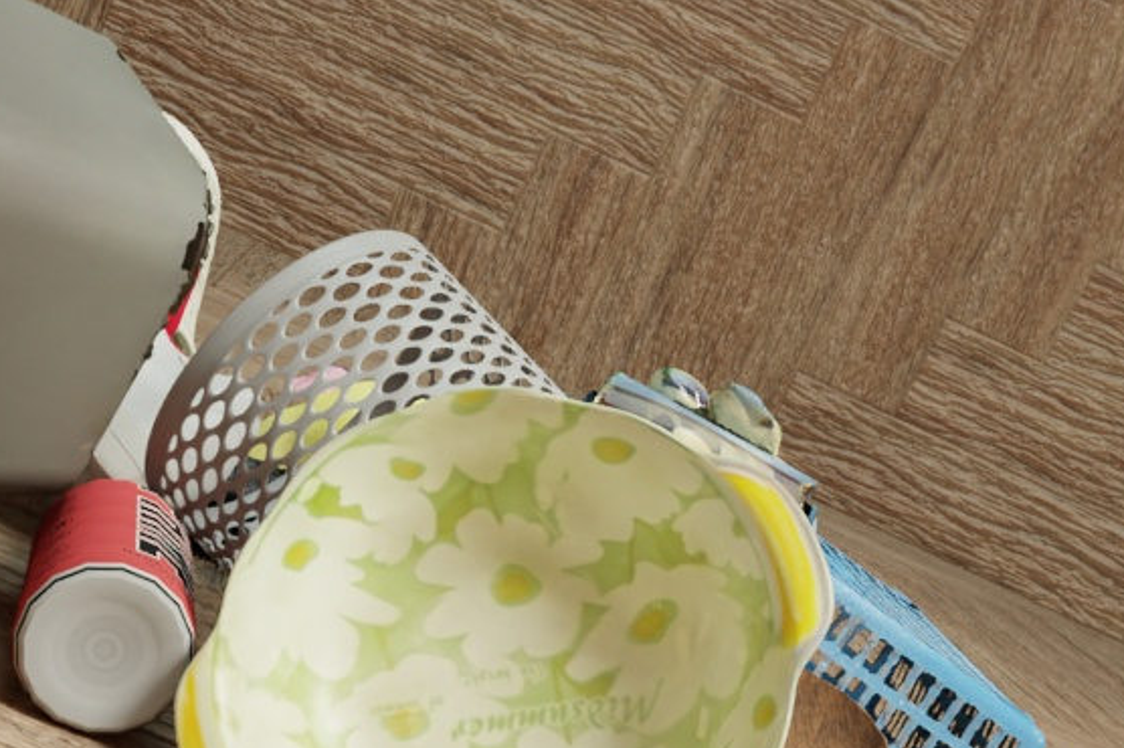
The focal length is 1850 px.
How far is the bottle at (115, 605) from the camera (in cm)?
70.0
